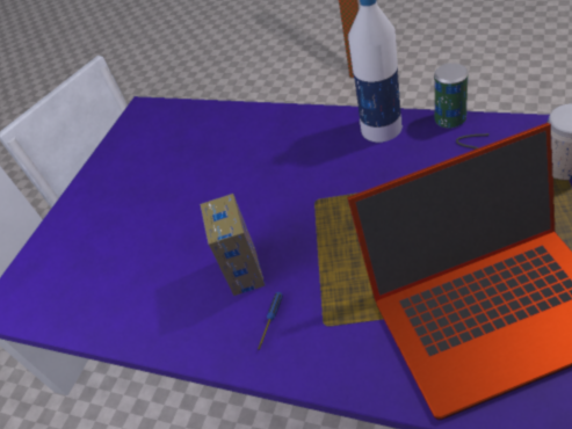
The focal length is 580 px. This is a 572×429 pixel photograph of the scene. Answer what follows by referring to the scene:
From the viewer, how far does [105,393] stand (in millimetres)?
2041

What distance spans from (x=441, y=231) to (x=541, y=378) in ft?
0.864

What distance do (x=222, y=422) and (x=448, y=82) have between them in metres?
1.307

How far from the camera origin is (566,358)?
0.824 m

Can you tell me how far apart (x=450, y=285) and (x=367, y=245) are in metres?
0.168

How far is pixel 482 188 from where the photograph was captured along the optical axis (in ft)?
2.958

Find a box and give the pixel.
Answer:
[232,245]

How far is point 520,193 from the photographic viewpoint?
922 millimetres

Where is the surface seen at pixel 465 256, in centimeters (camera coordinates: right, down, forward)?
(30.2, 7.1, 95.7)

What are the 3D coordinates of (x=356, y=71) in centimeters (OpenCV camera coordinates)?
(13.9, -27.9, 113.3)

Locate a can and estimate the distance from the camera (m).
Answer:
[450,95], 1.155 m

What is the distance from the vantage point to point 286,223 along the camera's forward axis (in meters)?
1.137

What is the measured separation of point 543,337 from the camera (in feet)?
2.798

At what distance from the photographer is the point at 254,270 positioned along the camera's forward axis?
1.007 metres

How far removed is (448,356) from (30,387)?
1775 mm

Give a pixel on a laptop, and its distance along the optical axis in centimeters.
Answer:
(483, 275), 94.7 centimeters

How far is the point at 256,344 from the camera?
3.166ft
